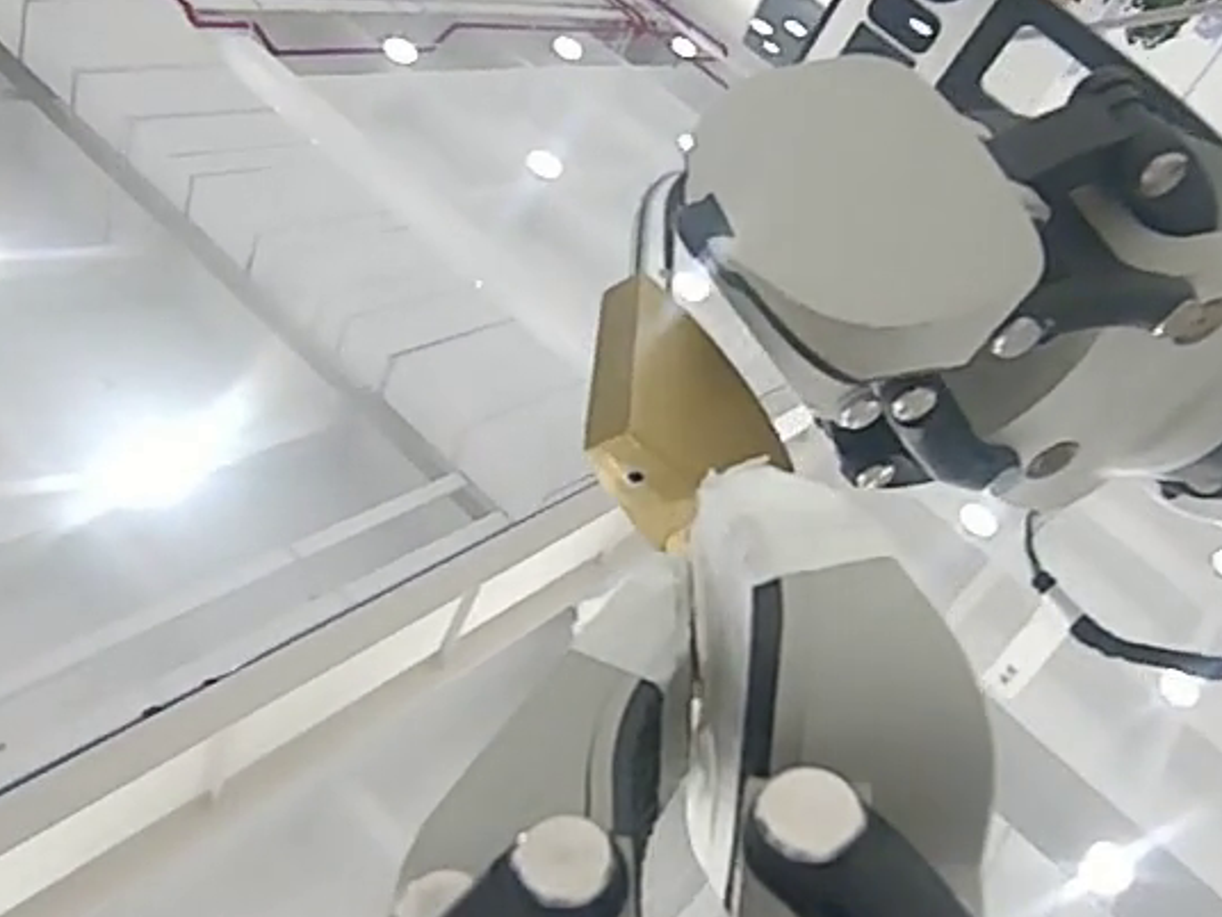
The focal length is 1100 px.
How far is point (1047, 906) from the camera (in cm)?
449.4
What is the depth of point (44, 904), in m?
3.114
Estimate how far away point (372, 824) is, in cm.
365.5
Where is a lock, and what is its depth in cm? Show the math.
Pixel: (673, 425)
Edges: (588, 465), (723, 356)
Span in the image = √((723 − 588)² + (465 − 356)²) = 174 px
Actual span ≈ 2.6 cm
Depth = focal length × actual span ÷ span in the image = 1100 × 2.6 ÷ 174 = 16.4 cm
